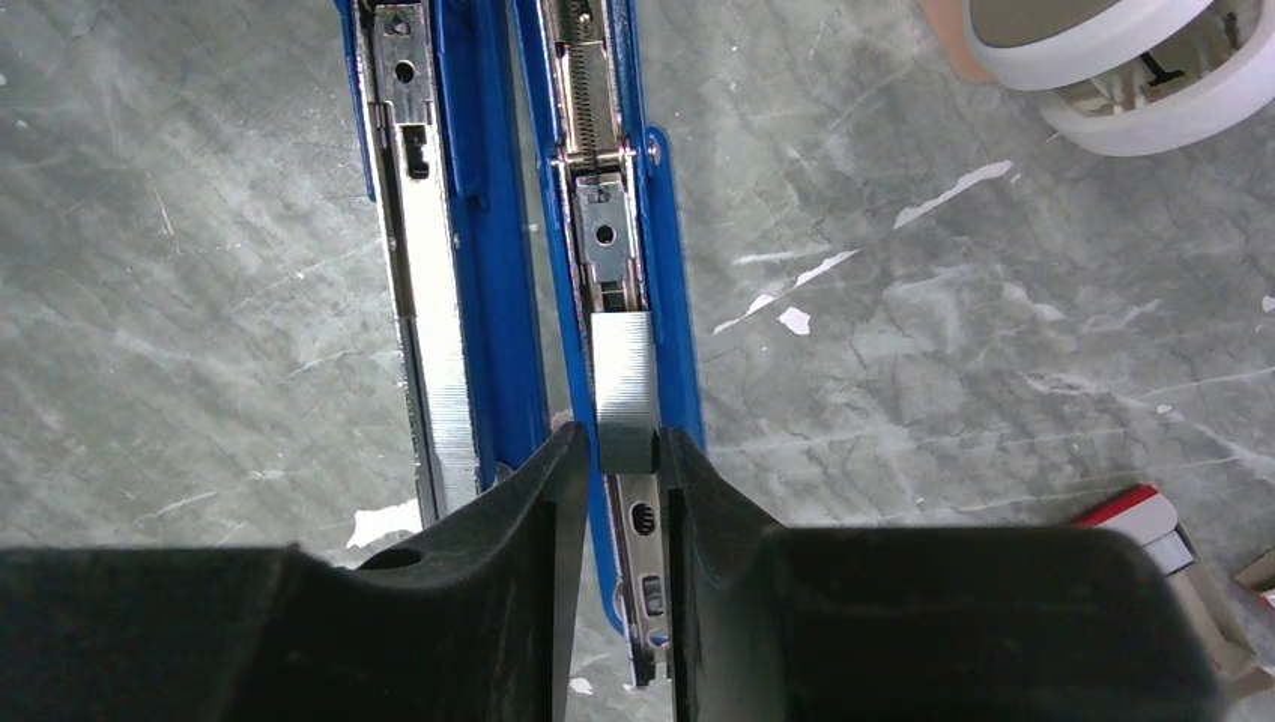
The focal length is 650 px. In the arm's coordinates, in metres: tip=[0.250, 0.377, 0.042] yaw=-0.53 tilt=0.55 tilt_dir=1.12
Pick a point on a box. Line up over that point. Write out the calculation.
Box: pixel (1140, 515)
Where the gripper would land: (624, 439)
Error right in the picture ≈ 0.138 m
Error up in the picture ≈ -0.032 m
Picture right, in the arm's axes = (cos(yaw), sin(yaw)) = (cos(-0.53), sin(-0.53)) = (0.863, -0.506)
Picture up, in the arm's axes = (-sin(yaw), cos(yaw)) = (0.506, 0.863)
Move = error right · picture right + error up · picture up = 0.138 · (0.863, -0.506) + (-0.032) · (0.506, 0.863) = (0.103, -0.097) m
Goal = tip + move = (0.250, 0.377) + (0.103, -0.097) = (0.353, 0.280) m
Length of the move = √(0.103² + (-0.097)²) = 0.141 m
Already lined up (within 0.02 m)? 0.141 ≥ 0.02, so no
